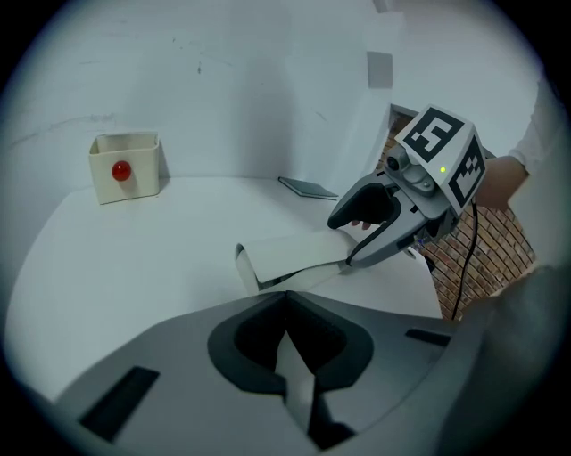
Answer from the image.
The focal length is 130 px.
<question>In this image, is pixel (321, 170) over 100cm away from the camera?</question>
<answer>no</answer>
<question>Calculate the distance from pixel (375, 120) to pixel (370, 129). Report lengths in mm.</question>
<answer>67mm</answer>
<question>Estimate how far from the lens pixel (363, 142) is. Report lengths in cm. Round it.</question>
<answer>70cm</answer>
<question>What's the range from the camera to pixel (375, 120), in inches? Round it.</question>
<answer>24in</answer>
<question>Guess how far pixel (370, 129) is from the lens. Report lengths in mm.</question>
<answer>646mm</answer>
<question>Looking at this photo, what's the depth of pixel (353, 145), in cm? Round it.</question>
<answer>73cm</answer>
